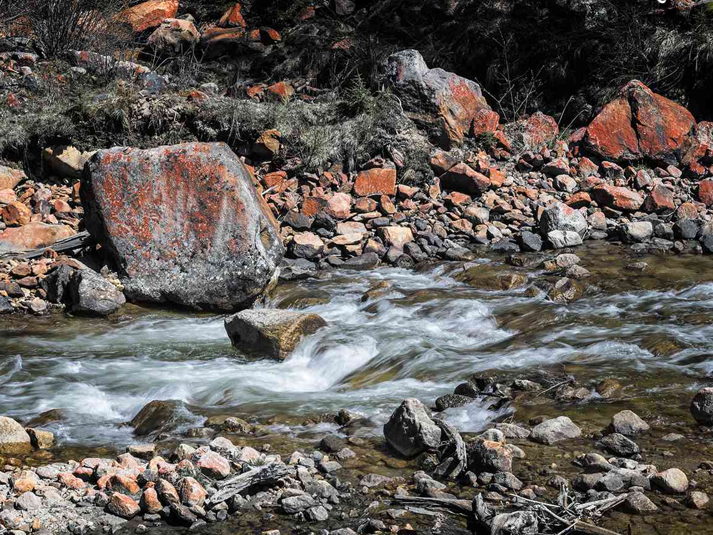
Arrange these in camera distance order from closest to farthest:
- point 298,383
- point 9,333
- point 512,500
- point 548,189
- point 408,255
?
point 512,500 < point 298,383 < point 9,333 < point 408,255 < point 548,189

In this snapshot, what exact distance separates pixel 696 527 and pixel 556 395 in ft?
5.13

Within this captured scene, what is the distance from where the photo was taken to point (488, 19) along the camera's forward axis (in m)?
13.1

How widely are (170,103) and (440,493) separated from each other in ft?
27.6

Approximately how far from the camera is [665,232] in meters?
8.42

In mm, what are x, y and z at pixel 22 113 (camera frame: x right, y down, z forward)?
(-4508, -2083, 9958)

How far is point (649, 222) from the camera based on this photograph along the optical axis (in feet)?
28.0

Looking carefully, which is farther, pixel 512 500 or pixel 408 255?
pixel 408 255

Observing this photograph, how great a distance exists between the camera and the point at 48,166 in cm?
966

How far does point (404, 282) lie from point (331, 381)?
2.55 m

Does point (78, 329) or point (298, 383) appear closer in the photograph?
point (298, 383)

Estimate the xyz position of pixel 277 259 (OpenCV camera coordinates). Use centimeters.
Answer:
(-78, -8, 735)

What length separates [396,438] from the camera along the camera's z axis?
12.2 ft

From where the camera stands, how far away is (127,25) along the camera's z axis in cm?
1412

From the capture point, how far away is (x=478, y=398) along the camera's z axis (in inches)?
175

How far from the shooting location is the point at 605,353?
17.0 ft

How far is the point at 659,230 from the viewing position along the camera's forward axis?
8.48m

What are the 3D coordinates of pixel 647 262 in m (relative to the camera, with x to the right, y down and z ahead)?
(2.95, -0.05, 7.62)

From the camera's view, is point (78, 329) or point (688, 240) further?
point (688, 240)

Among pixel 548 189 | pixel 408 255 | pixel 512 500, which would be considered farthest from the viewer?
pixel 548 189

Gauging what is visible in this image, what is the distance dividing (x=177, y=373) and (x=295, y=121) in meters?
5.69

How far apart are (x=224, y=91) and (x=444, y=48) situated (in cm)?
392

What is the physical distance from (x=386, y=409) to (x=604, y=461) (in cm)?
139
